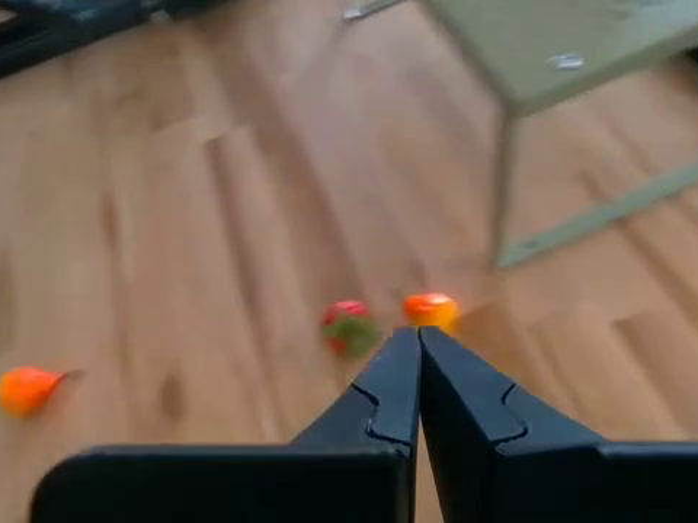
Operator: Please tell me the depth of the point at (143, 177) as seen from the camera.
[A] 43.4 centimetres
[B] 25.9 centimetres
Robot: [A] 43.4 centimetres
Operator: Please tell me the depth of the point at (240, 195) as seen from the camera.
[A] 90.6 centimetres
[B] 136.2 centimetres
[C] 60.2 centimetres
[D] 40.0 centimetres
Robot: [D] 40.0 centimetres
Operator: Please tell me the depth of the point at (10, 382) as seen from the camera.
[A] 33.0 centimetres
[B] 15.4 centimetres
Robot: [A] 33.0 centimetres
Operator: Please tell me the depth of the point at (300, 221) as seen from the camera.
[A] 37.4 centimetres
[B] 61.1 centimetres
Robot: [A] 37.4 centimetres
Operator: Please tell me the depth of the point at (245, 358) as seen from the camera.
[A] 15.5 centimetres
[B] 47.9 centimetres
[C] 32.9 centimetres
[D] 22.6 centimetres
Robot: [C] 32.9 centimetres
